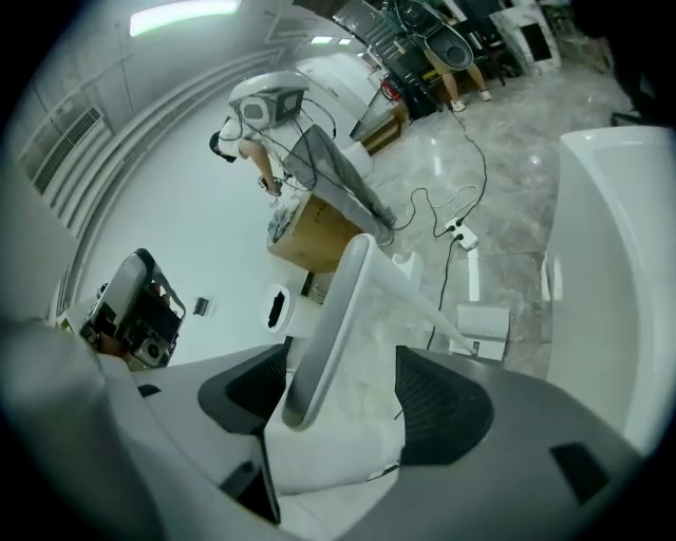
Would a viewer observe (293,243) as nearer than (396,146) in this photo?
Yes

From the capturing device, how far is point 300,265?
1777mm

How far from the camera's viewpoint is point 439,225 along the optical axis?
35.65 inches

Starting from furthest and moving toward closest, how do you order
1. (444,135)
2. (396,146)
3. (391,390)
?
(396,146)
(444,135)
(391,390)

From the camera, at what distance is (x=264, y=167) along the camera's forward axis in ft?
2.401

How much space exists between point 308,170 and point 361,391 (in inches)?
52.03

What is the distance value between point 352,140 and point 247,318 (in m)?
3.439

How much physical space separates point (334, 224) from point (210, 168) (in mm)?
1557

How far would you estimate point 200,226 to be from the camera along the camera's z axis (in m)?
1.250

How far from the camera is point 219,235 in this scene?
1.359m

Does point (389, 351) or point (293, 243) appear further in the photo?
point (293, 243)

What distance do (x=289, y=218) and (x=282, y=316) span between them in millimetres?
845

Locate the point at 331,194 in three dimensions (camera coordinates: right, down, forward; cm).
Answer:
(-5.2, -44.6, 90.1)

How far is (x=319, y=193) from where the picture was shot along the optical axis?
894 millimetres

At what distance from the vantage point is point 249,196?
5.075 ft

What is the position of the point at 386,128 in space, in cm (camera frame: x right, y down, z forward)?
(70.5, -216.4, 192.8)

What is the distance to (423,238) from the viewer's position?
972 mm
